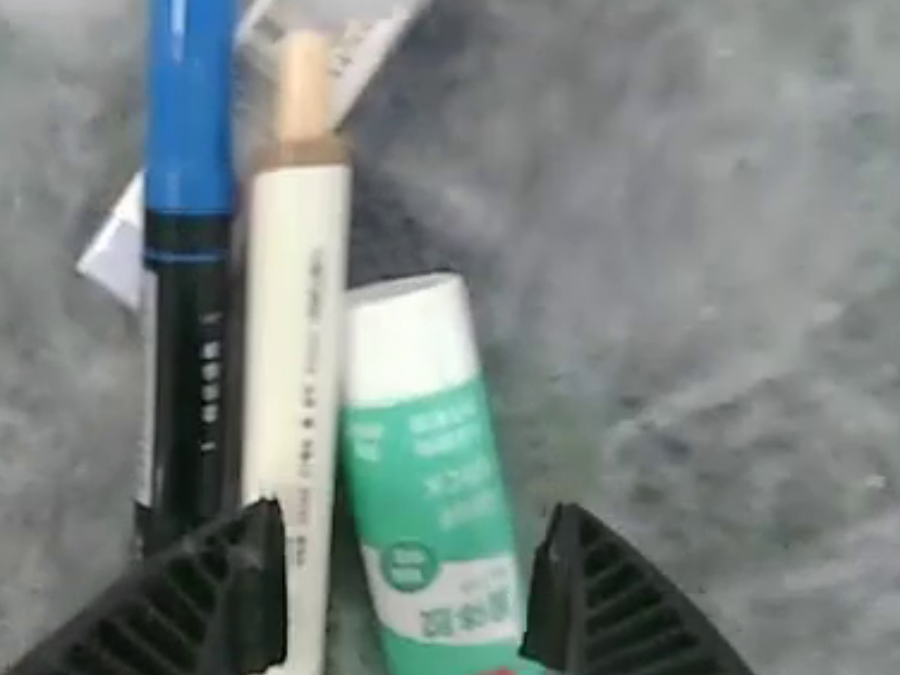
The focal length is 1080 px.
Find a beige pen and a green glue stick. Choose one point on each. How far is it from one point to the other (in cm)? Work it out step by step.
Beige pen: at (298, 190), depth: about 12.6 cm
Green glue stick: at (415, 434), depth: about 13.1 cm
Gap across the image: about 3.2 cm
Depth gap = 13.1 - 12.6 = 0.5 cm
Distance = sqrt(gap across the image^2 + depth gap^2) = sqrt(3.2^2 + 0.5^2) = 3.2 cm
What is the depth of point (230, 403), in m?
0.135
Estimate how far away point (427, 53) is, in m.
0.141
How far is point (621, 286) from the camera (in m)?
0.145
